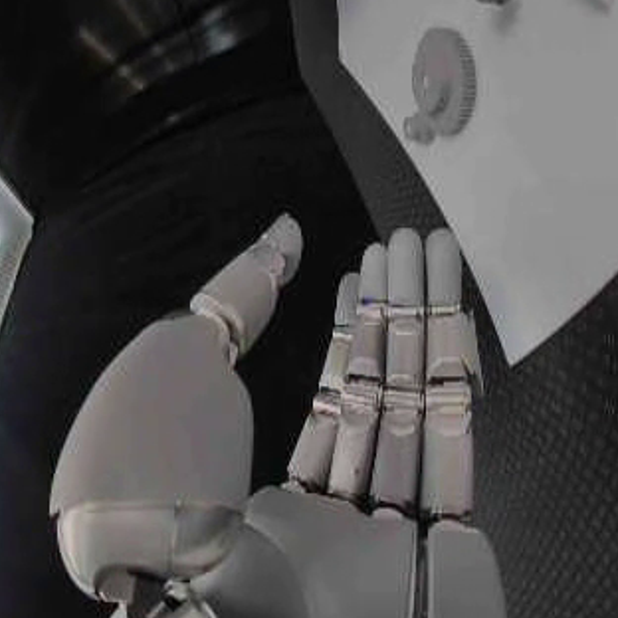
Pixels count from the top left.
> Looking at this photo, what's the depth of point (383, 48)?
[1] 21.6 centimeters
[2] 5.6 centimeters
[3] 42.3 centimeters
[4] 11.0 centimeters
1
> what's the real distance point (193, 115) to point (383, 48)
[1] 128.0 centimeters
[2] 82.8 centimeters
1
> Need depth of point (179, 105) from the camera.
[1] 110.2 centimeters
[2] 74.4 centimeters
1
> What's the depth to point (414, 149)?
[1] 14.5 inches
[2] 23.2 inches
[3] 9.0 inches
3
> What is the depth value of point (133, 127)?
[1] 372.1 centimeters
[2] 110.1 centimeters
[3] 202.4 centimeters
2
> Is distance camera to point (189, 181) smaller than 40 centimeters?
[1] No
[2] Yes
1
